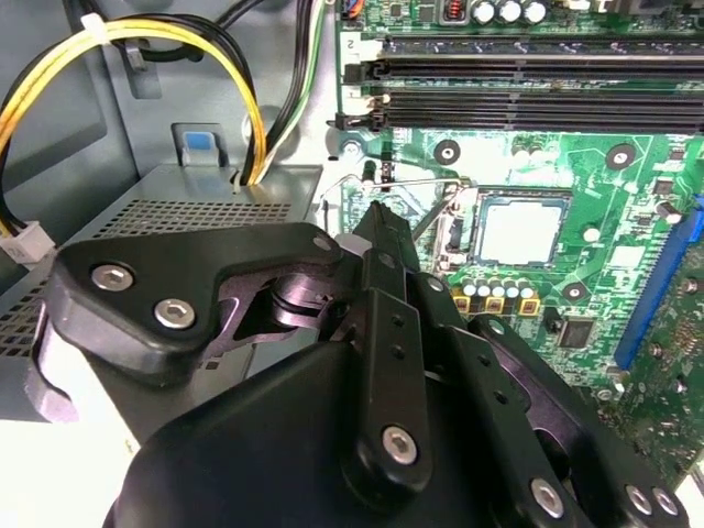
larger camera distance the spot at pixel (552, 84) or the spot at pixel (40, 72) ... spot at pixel (552, 84)
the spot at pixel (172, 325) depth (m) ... 0.070
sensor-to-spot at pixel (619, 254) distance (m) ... 0.216
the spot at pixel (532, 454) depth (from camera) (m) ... 0.073
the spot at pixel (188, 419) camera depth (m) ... 0.061
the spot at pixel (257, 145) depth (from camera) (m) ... 0.177
